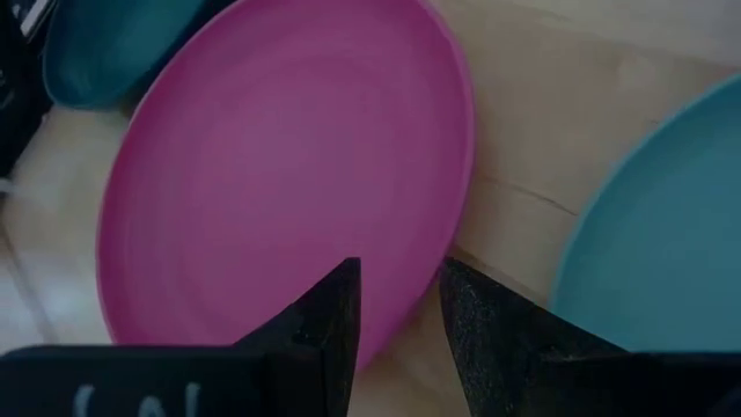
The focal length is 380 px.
The displacement from the fingertips to the magenta plate @ x=292, y=168 in the end-effector frame is 5 cm left, 1 cm up and 8 cm forward.
You point straight at the blue plate @ x=646, y=290 after moving 7 cm right and 0 cm down.
